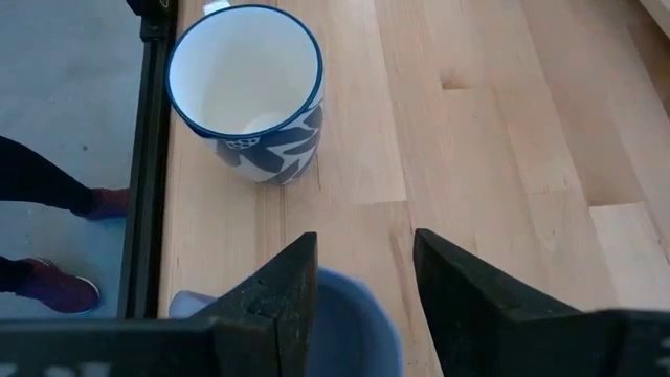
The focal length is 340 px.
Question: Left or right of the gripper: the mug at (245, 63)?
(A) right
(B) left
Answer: B

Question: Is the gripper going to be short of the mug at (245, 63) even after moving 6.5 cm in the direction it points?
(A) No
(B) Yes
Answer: B

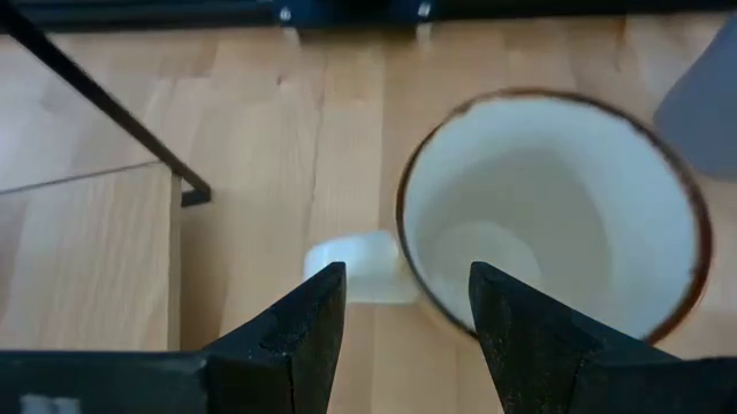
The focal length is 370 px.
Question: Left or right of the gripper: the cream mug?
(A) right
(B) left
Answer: A

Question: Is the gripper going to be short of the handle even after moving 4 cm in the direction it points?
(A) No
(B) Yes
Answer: A

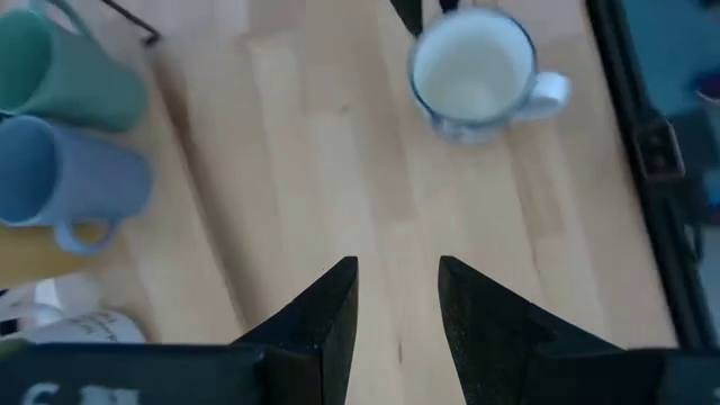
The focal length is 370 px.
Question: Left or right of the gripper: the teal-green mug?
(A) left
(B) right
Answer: A

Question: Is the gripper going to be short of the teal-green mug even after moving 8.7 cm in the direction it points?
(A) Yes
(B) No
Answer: A

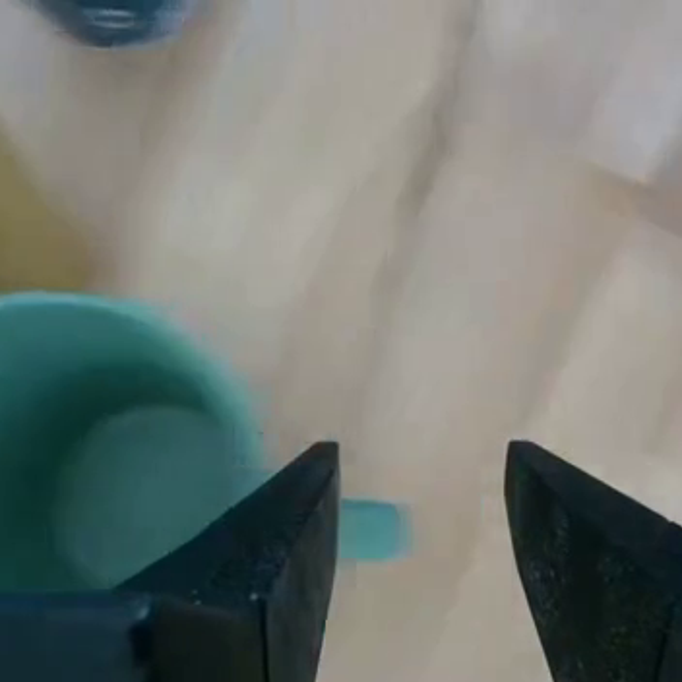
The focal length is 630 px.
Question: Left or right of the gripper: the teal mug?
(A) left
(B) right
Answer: A

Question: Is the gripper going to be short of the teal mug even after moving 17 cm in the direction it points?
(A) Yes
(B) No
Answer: B

